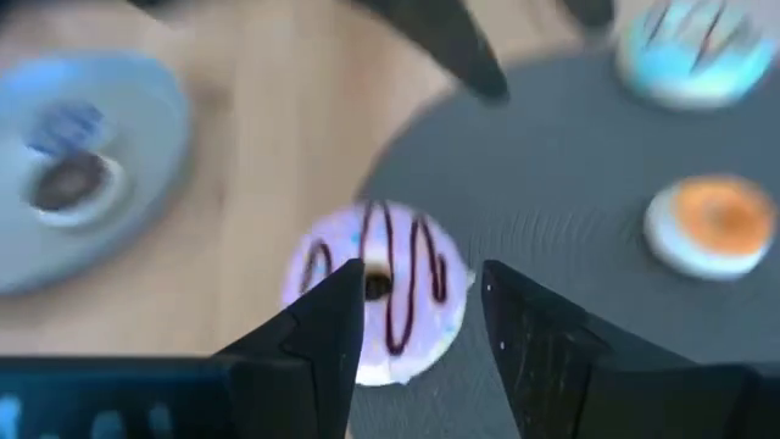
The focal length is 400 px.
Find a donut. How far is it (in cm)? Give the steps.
Pixel: (380, 232)
Edge pixels: (319, 221), (444, 352)
Size in the image = √((444 - 319)² + (352 - 221)²) = 181 px
Actual size ≈ 8.2 cm
Distance from the camera = focal length × actual size / size in the image = 400 × 8.2 / 181 = 18.1 cm
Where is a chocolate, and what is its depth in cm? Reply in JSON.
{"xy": [71, 181], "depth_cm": 22.3}
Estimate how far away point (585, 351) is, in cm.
6.2
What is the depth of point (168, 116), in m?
0.27
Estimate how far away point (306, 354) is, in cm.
6.0
